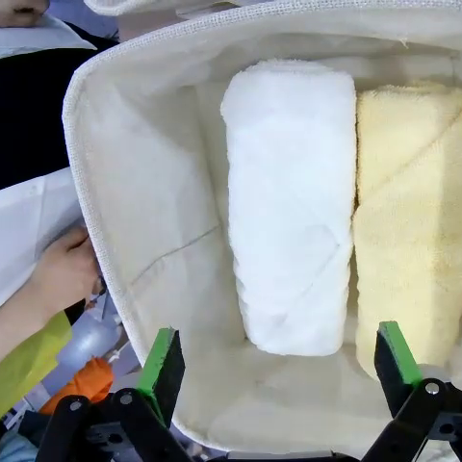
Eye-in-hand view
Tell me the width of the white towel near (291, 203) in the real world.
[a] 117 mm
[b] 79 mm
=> b
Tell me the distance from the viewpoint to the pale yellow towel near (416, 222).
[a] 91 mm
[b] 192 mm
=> b
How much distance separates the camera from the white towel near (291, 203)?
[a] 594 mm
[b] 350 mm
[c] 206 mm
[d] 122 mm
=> c
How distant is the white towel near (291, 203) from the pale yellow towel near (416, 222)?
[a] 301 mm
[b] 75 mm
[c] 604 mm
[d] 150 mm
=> b
